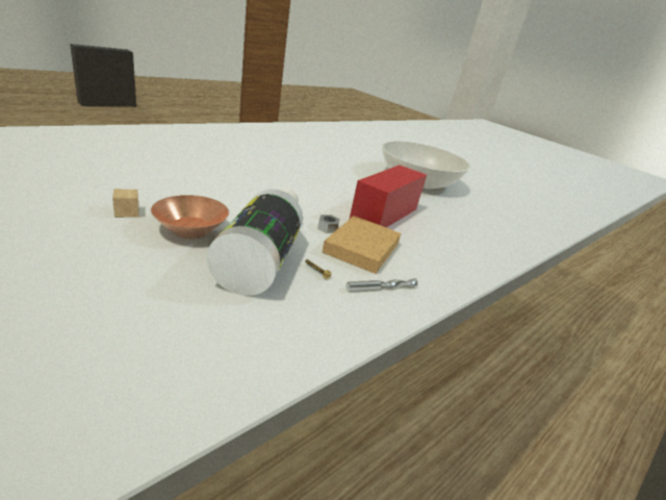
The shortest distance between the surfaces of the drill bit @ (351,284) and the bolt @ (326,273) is 2.0 centimeters.
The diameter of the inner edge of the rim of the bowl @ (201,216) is 7.8 centimeters.
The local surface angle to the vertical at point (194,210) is 43°.
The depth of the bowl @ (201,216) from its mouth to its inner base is 2.0 centimeters.
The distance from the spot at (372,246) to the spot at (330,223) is 6.9 centimeters.
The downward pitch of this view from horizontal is 29°.
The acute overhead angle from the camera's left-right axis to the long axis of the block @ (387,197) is 55°.
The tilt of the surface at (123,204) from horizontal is 90°.
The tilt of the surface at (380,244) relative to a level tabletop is 0°.
